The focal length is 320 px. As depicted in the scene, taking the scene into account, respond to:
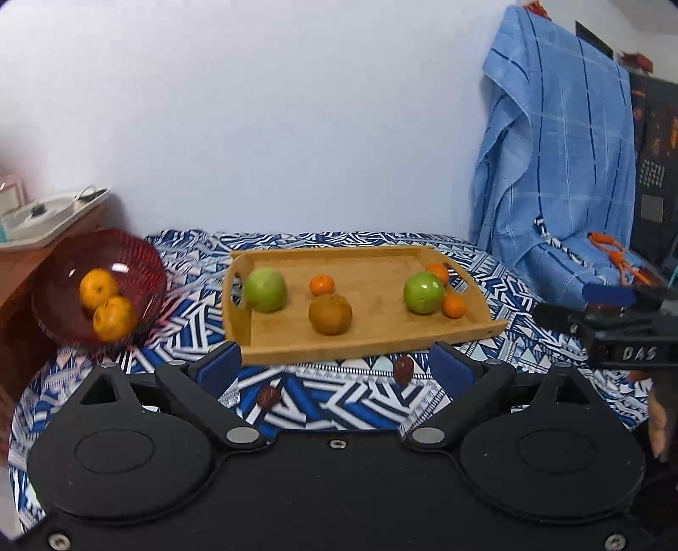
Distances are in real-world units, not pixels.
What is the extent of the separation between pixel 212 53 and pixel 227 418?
717mm

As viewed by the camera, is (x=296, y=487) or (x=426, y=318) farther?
(x=426, y=318)

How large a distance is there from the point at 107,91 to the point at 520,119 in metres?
0.975

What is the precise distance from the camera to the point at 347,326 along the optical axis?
1.232 ft

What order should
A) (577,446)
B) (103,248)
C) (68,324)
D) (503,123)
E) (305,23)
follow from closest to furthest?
1. (577,446)
2. (68,324)
3. (103,248)
4. (305,23)
5. (503,123)

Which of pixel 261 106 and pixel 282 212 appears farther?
pixel 282 212

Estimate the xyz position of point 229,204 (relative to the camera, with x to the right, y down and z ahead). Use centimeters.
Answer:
(-25.2, -14.7, 70.0)

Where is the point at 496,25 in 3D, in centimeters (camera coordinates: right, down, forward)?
(42.9, -64.8, 57.7)

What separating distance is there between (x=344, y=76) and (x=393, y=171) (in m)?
0.261

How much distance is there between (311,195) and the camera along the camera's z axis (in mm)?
732

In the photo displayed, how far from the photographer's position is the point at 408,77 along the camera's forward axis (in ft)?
2.084

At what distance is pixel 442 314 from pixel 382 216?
16.19 inches

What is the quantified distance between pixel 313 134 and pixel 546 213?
0.635 metres

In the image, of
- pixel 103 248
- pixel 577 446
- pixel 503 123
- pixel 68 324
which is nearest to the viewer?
pixel 577 446

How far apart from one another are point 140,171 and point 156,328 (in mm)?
434

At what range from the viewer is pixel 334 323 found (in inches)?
14.36

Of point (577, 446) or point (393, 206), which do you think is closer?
point (577, 446)

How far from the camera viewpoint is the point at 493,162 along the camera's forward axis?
0.746 meters

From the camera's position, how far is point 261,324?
1.288 feet

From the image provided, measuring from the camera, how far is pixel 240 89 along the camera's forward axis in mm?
583

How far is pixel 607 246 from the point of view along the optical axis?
2.242 feet

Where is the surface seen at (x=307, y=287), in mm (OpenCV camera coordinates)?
(-45, 30, 481)

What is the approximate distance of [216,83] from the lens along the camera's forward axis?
0.563 meters
